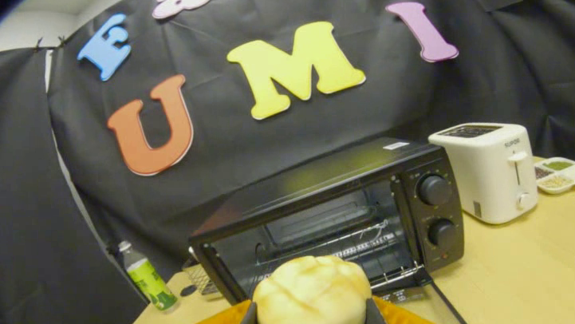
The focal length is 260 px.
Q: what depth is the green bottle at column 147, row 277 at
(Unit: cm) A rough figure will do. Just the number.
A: 45
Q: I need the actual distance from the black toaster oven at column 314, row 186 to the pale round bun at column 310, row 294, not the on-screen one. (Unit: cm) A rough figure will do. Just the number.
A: 19
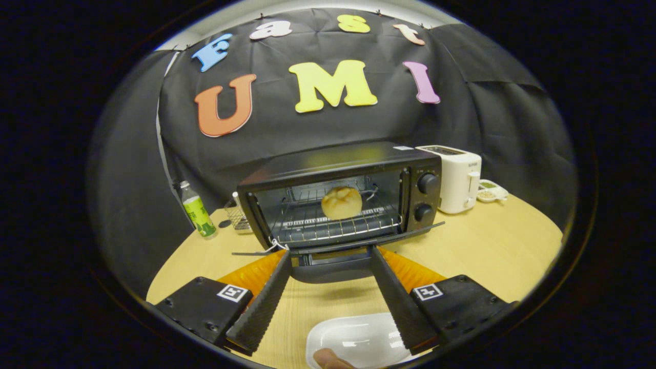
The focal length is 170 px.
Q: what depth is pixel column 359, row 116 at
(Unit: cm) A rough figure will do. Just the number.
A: 61
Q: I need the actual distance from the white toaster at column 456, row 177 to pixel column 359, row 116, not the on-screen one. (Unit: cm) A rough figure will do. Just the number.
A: 47
